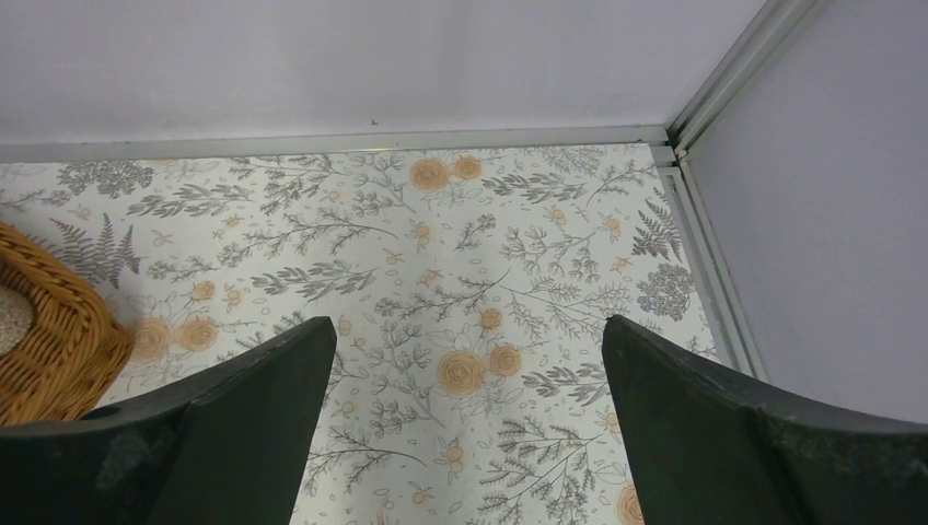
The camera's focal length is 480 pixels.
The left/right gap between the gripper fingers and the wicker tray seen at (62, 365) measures 0.269m left.
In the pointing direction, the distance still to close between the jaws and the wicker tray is 0.067m.
